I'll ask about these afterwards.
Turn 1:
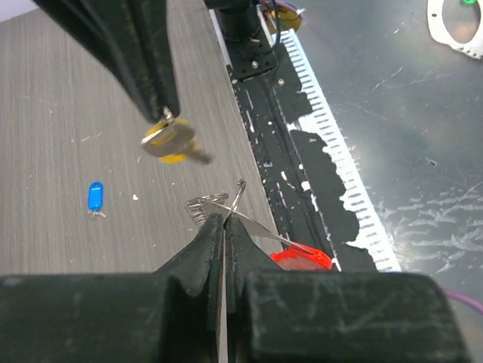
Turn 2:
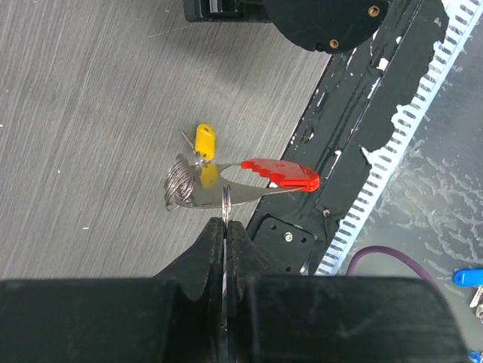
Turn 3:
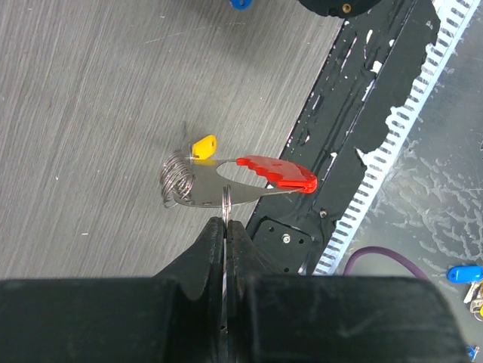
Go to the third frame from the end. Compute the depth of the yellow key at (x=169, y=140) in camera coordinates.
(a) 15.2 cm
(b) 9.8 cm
a

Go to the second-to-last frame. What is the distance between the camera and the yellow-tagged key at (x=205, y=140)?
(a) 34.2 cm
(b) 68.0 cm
a

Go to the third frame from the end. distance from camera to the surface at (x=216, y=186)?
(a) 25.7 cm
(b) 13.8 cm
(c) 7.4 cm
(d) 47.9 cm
d

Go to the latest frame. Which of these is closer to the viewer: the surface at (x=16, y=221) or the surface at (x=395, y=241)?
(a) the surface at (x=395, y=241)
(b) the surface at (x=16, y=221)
b

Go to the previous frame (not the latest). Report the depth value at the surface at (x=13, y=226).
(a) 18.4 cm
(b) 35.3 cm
b

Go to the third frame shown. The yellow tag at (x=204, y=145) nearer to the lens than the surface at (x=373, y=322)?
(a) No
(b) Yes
a

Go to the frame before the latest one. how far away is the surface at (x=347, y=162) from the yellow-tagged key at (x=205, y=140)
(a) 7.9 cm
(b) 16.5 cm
b

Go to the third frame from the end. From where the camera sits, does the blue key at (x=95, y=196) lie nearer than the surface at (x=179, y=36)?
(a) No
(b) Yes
b

